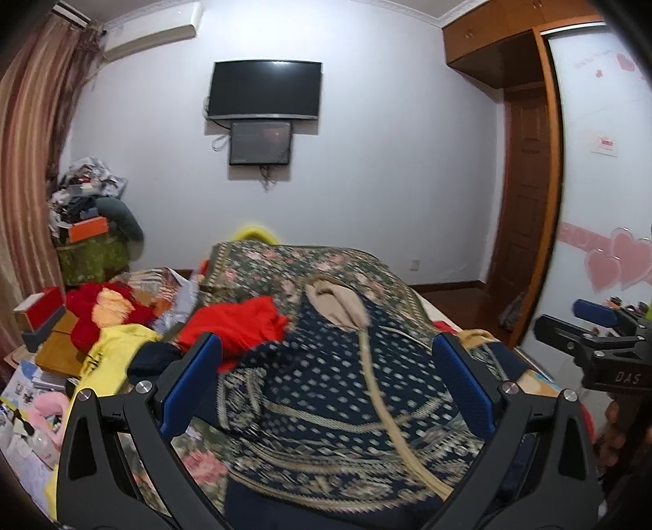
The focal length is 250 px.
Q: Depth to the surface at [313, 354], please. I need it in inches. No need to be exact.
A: Roughly 18 in
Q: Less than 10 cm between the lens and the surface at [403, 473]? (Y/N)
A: N
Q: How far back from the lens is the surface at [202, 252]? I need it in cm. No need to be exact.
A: Roughly 162 cm
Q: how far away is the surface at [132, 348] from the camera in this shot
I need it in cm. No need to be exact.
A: Roughly 39 cm
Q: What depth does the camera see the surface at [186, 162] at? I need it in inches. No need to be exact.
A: Roughly 55 in
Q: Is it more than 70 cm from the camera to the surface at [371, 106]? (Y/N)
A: Y
